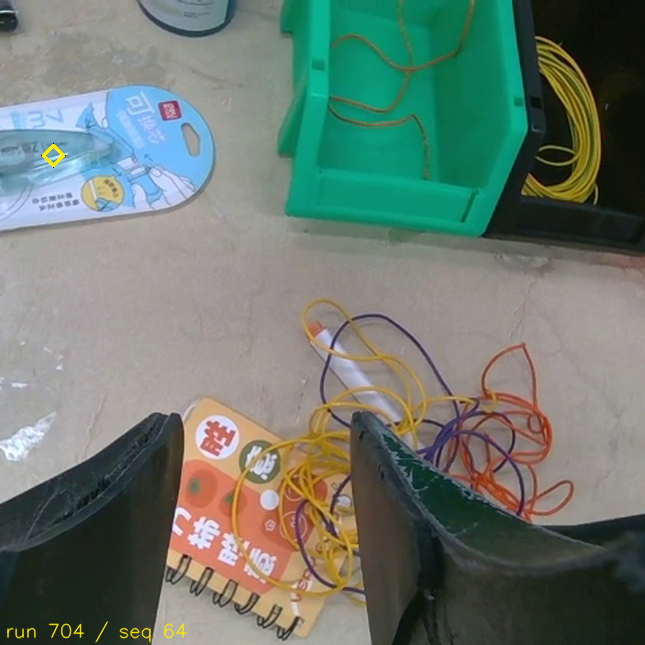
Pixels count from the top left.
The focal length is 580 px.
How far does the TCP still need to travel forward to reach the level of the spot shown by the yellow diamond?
about 18.9 centimeters
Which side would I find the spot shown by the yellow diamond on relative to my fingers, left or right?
left
